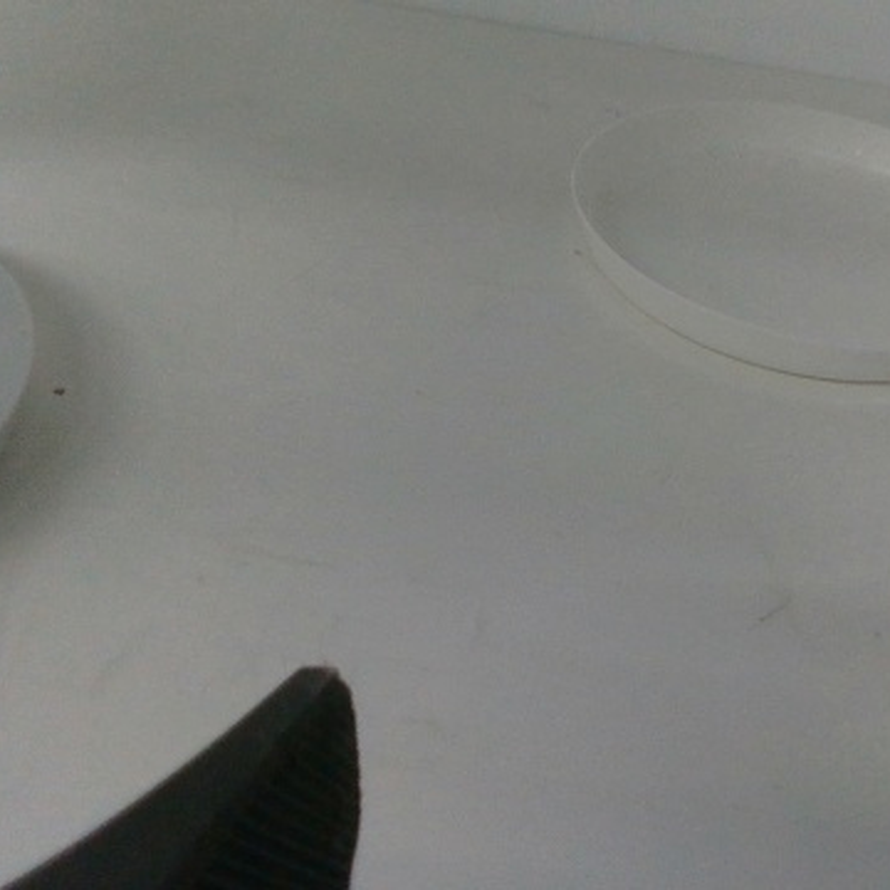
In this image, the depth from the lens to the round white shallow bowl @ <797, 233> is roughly 17.6 inches.
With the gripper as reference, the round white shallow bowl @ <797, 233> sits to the right.
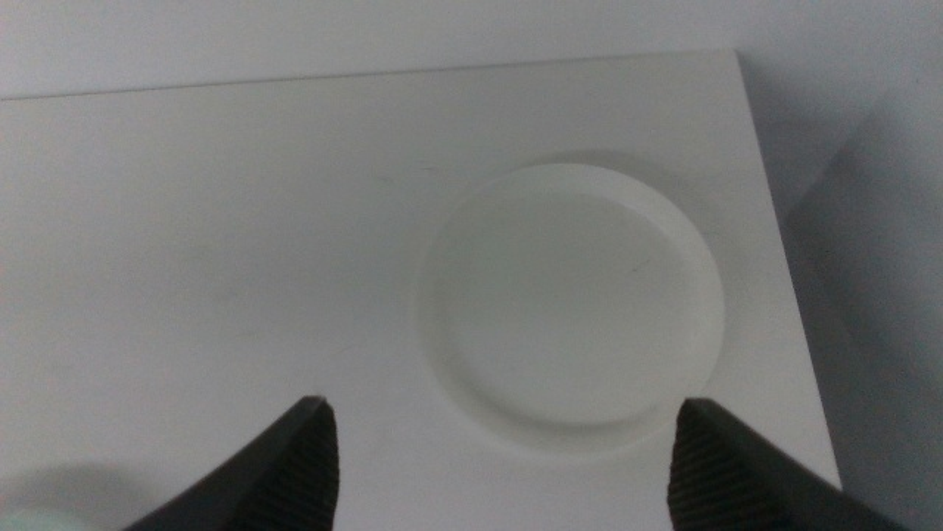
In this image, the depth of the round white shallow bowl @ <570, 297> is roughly 16.2 inches.
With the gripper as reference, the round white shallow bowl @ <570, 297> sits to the right.
